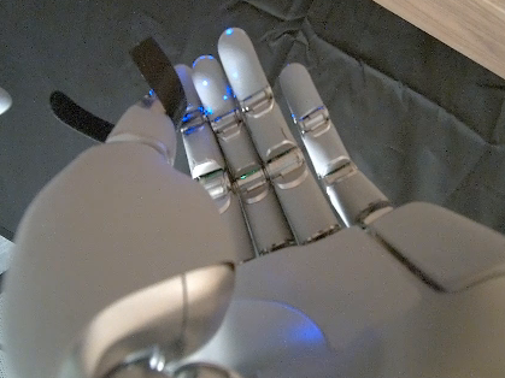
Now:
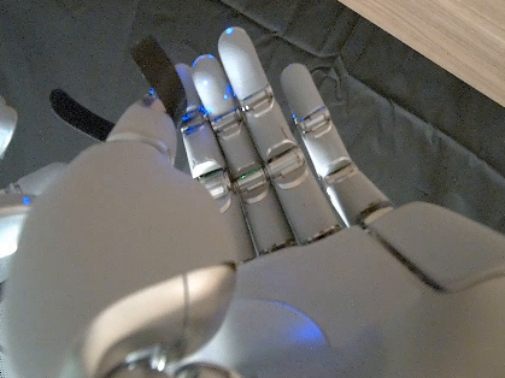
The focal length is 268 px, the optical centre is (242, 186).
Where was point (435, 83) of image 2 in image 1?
[403, 39]
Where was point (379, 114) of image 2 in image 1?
[349, 76]
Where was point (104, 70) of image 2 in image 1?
[64, 50]
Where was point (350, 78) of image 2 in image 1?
[318, 41]
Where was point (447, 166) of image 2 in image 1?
[418, 123]
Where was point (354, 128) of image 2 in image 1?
[326, 91]
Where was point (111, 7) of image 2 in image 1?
out of view
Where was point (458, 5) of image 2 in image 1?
out of view
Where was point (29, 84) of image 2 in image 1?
out of view
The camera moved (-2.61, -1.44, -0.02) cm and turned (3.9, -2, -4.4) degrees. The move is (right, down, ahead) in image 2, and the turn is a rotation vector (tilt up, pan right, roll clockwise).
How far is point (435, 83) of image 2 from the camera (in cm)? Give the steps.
Match in image 1: (403, 39)
Lens distortion: small, but non-square pixels can throw off triangulation
Depth by eye ≈ 46.2 cm
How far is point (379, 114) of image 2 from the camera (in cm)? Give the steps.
Match in image 1: (349, 76)
Lens distortion: small, but non-square pixels can throw off triangulation
Depth by eye ≈ 49.1 cm
